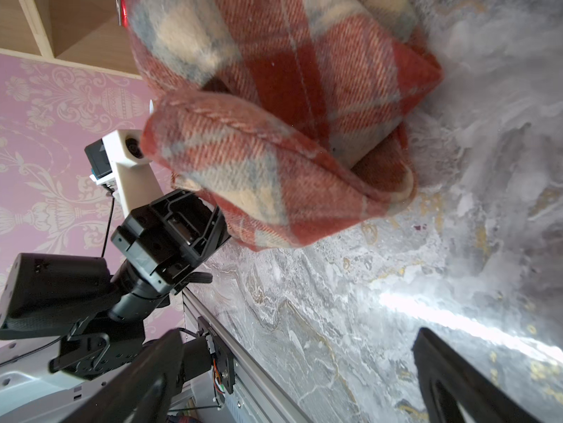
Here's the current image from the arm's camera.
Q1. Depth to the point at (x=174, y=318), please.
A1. 75.8 cm

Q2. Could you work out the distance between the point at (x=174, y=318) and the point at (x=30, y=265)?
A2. 62.0 cm

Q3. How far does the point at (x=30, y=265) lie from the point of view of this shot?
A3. 21.2 cm

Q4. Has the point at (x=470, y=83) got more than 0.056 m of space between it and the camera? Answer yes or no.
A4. yes

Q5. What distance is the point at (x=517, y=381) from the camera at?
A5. 10.5 cm

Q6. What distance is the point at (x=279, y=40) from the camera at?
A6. 11.3 cm

